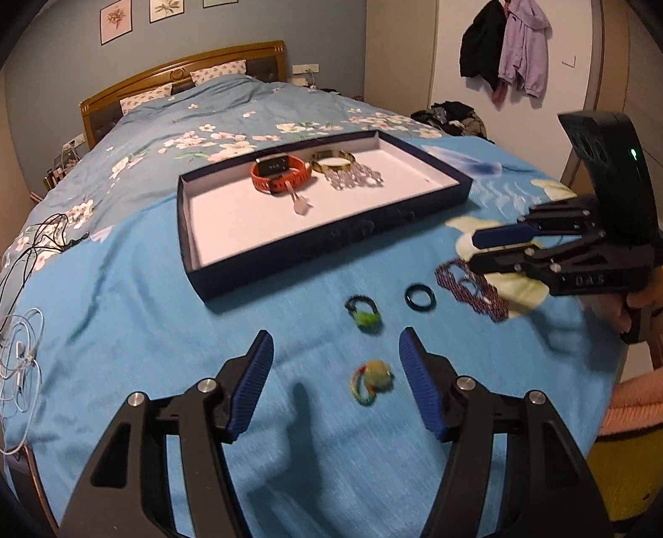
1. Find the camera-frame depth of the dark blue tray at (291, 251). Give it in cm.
It's about 18.8 cm away.
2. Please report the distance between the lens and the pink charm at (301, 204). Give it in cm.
25.1 cm or so.
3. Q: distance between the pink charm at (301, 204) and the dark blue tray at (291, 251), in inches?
About 3.2 in, straight-line.
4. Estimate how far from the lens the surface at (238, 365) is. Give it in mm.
About 88 mm from the camera.
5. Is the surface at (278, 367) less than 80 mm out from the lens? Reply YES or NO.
NO.
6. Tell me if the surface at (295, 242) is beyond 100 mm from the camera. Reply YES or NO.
YES.
